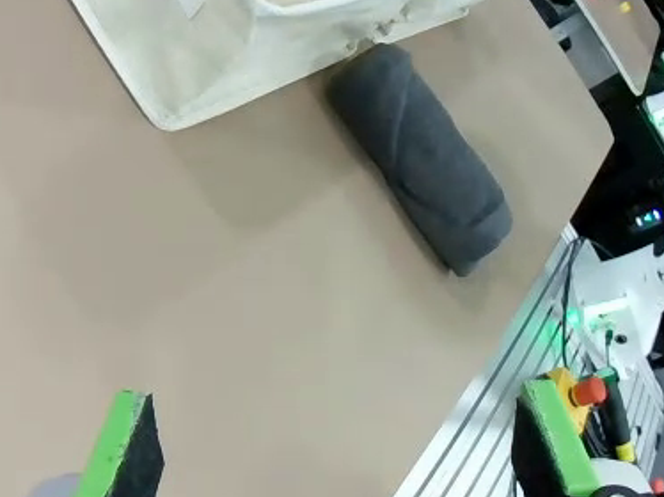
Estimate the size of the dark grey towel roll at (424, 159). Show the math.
True span ≈ 20.5 cm
Endpoints: (356, 61), (489, 252)
Span in the image = sqrt((489 - 356)^2 + (252 - 61)^2) = 233 px
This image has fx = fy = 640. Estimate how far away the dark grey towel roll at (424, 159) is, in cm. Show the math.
Distance = focal length * true span / span in the image = 640 * 20.5 / 233 = 56.3 cm
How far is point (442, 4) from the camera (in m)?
0.675
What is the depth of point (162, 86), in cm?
43.1
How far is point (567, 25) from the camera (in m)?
1.929
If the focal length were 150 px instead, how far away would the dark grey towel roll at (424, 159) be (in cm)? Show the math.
Distance = focal length * true span / span in the image = 150 * 20.5 / 233 = 13.2 cm
